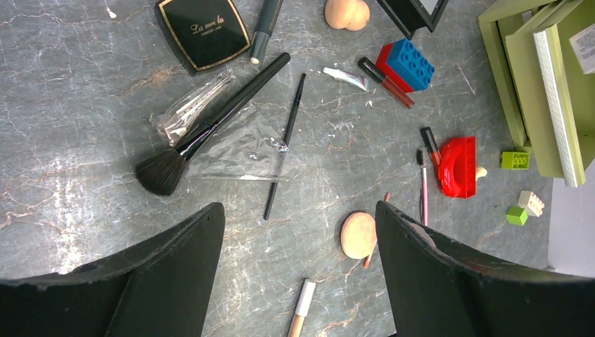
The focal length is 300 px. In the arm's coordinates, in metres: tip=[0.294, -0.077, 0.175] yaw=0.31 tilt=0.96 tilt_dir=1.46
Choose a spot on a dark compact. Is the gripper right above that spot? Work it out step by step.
Dark compact: at (201, 24)
Going straight down, the gripper lands at: (214, 184)
Gap right in the image ≈ -0.014 m
Gap up in the image ≈ 0.140 m
Image right, in the arm's axes = (cos(yaw), sin(yaw)) = (cos(0.31), sin(0.31)) = (0.952, 0.305)
Image up, in the arm's axes = (-sin(yaw), cos(yaw)) = (-0.305, 0.952)
Move = gap right * image right + gap up * image up = -0.014 * (0.952, 0.305) + 0.140 * (-0.305, 0.952) = (-0.056, 0.129) m
New position = tip + move = (0.294, -0.077) + (-0.056, 0.129) = (0.238, 0.052) m
Distance to move = sqrt((-0.056)^2 + 0.129^2) = 0.141 m
Lined up (within 0.02 m)? 0.141 >= 0.02, so no
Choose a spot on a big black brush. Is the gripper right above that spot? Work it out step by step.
Big black brush: at (160, 171)
Going straight down, the gripper lands at: (214, 184)
Gap right in the image ≈ -0.048 m
Gap up in the image ≈ 0.014 m
Image right, in the arm's axes = (cos(yaw), sin(yaw)) = (cos(0.31), sin(0.31)) = (0.952, 0.305)
Image up, in the arm's axes = (-sin(yaw), cos(yaw)) = (-0.305, 0.952)
Move = gap right * image right + gap up * image up = -0.048 * (0.952, 0.305) + 0.014 * (-0.305, 0.952) = (-0.050, -0.001) m
New position = tip + move = (0.294, -0.077) + (-0.050, -0.001) = (0.244, -0.078) m
Distance to move = sqrt((-0.050)^2 + (-0.001)^2) = 0.050 m
Lined up (within 0.02 m)? 0.050 >= 0.02, so no
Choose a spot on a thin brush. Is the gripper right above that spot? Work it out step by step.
Thin brush: at (420, 151)
Going straight down, the gripper lands at: (214, 184)
Gap right in the image ≈ 0.299 m
Gap up in the image ≈ 0.032 m
Image right, in the arm's axes = (cos(yaw), sin(yaw)) = (cos(0.31), sin(0.31)) = (0.952, 0.305)
Image up, in the arm's axes = (-sin(yaw), cos(yaw)) = (-0.305, 0.952)
Move = gap right * image right + gap up * image up = 0.299 * (0.952, 0.305) + 0.032 * (-0.305, 0.952) = (0.275, 0.122) m
New position = tip + move = (0.294, -0.077) + (0.275, 0.122) = (0.569, 0.045) m
Distance to move = sqrt(0.275^2 + 0.122^2) = 0.301 m
Lined up (within 0.02 m)? 0.301 >= 0.02, so no
